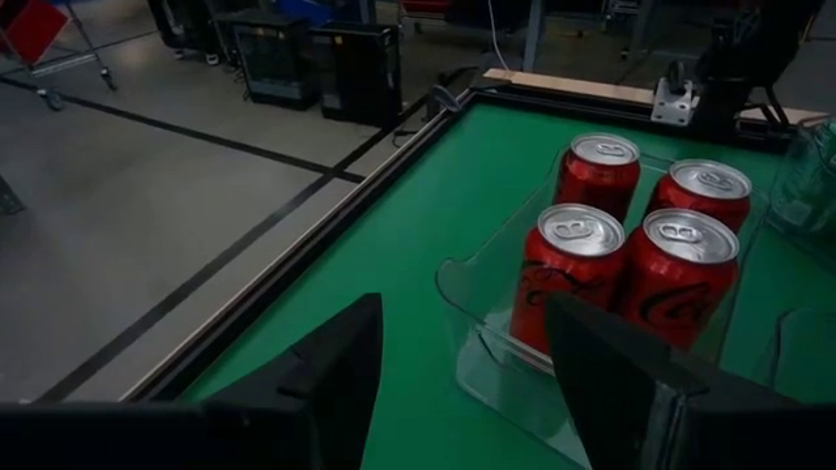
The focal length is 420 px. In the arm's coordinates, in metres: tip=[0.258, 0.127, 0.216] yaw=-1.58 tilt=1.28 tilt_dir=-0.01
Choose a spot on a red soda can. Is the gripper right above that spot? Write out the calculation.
Red soda can: pixel (572, 259)
Where the gripper would land: below the picture
Offset right in the picture ≈ 0.081 m
Offset up in the picture ≈ 0.125 m
Picture right, in the arm's axes = (cos(yaw), sin(yaw)) = (cos(-1.58), sin(-1.58)) = (-0.009, -1.000)
Picture up, in the arm's axes = (-sin(yaw), cos(yaw)) = (1.000, -0.009)
Move = offset right * picture right + offset up * picture up = 0.081 * (-0.009, -1.000) + 0.125 * (1.000, -0.009) = (0.124, -0.082) m
New position = tip + move = (0.258, 0.127) + (0.124, -0.082) = (0.382, 0.045) m
Length of the move = sqrt(0.124^2 + (-0.082)^2) = 0.149 m
Lined up (within 0.02 m)? 0.149 >= 0.02, so no
